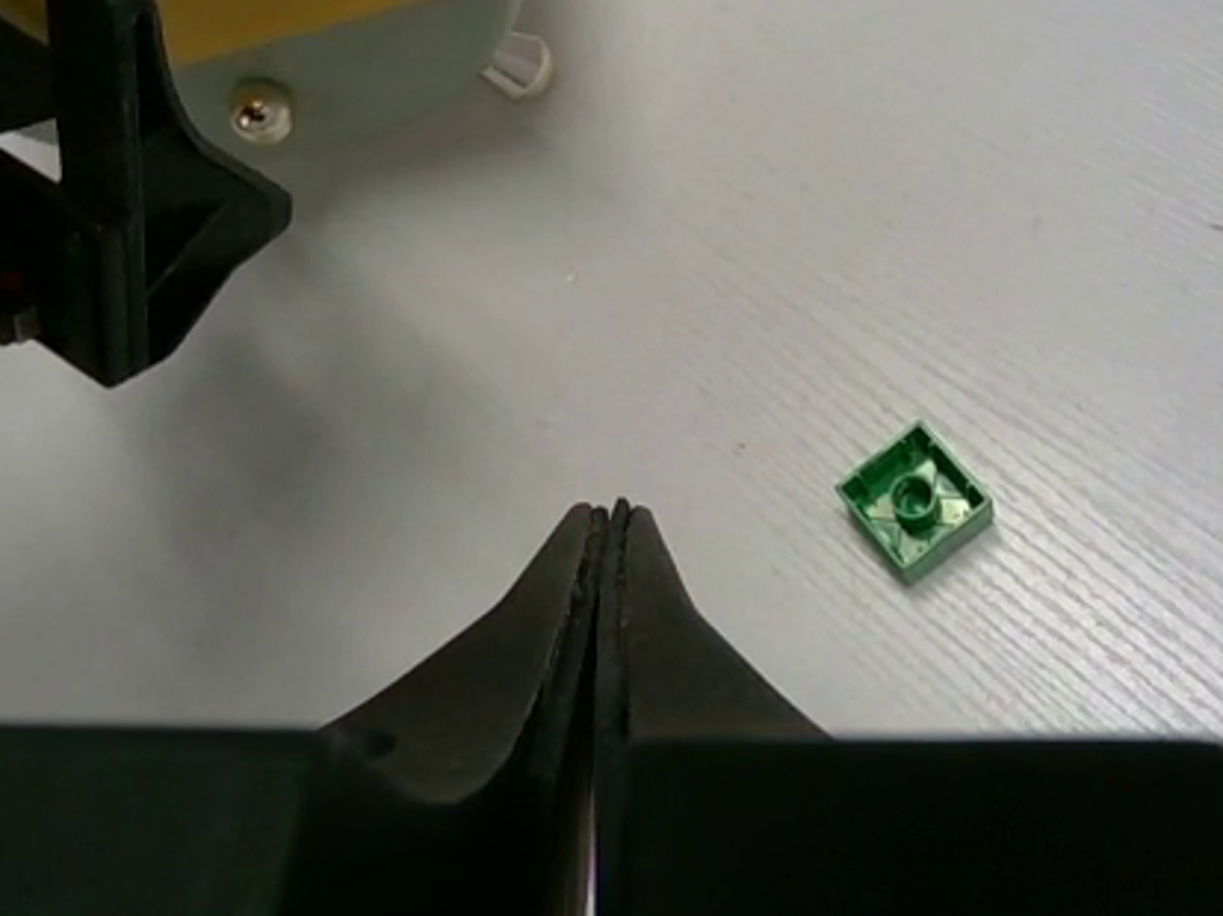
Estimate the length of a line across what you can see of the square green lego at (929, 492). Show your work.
Real size ≈ 3.3 cm
Endpoints: (873, 538), (962, 466)
Size in pixels = √((962 - 873)² + (538 - 466)²) = 114 px
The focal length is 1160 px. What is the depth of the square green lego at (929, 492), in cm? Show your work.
Depth = focal length · real size / size in pixels = 1160 · 3.3 / 114 = 33.6 cm
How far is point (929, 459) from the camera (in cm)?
34.2
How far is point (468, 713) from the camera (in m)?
0.083
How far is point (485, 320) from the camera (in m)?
0.415
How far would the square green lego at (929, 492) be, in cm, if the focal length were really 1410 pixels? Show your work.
Depth = focal length · real size / size in pixels = 1410 · 3.3 / 114 = 40.8 cm
